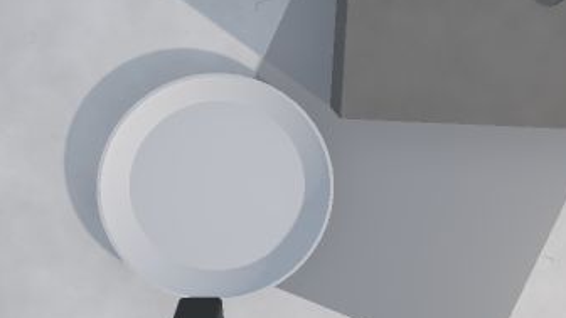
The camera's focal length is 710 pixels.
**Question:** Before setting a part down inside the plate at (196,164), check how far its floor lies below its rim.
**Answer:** 0.7 cm

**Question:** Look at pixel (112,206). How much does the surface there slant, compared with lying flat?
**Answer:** 27 degrees

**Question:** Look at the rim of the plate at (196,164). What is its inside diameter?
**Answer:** 13.2 cm

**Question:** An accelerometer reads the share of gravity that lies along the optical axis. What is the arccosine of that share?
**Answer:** 11 degrees

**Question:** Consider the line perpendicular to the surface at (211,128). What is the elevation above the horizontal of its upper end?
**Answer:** 90 degrees

